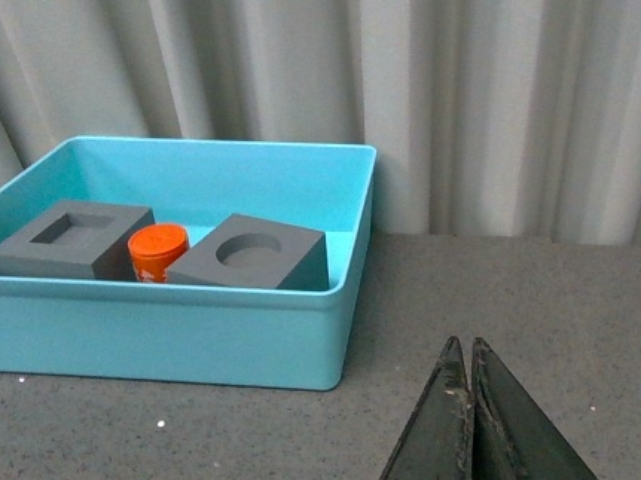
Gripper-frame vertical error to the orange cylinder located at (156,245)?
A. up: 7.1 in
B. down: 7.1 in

B

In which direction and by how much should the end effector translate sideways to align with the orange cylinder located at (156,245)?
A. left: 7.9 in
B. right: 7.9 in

A

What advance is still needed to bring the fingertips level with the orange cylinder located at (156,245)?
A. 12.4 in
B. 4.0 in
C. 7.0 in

A

